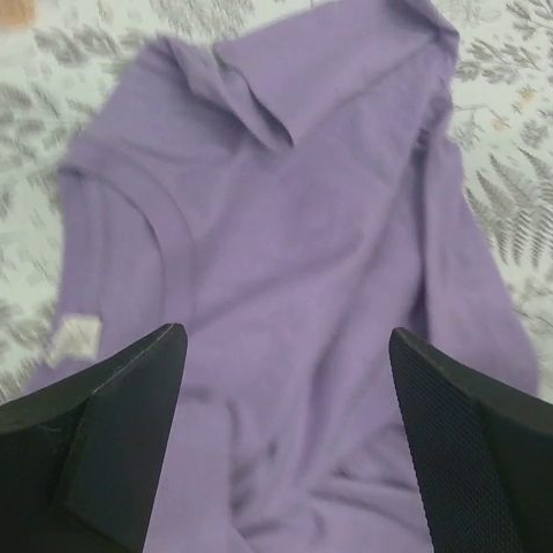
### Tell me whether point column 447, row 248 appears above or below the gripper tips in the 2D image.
above

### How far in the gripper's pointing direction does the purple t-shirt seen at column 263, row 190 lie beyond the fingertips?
6.5 inches

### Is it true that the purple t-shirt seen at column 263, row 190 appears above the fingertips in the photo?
yes

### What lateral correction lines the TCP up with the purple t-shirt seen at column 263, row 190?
left: 0.7 inches

